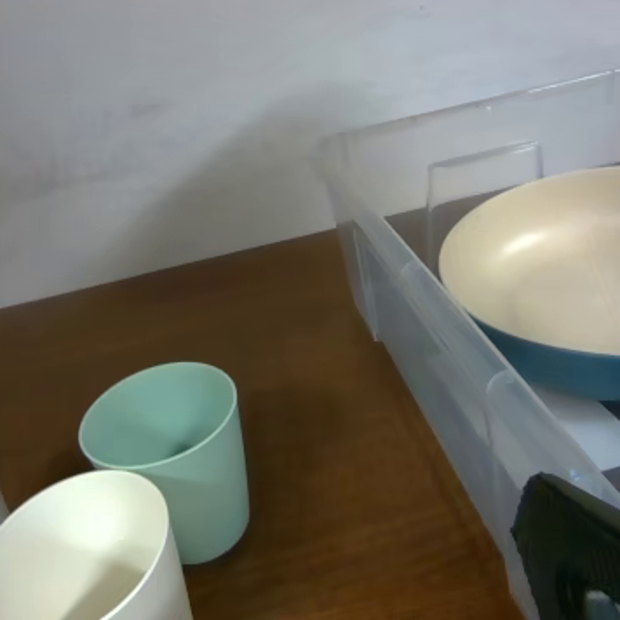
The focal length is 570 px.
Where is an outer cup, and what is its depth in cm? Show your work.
Pixel: (161, 422)
Edges: (123, 380), (248, 514)
Span in pixels = sqrt((248 - 123)**2 + (514 - 380)**2) = 183 px
Real span ~ 9.6 cm
Distance from the camera = focal length * real span / span in pixels = 570 * 9.6 / 183 = 29.9 cm
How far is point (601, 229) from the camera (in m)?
0.402
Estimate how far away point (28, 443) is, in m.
0.415
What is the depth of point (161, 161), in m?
0.581
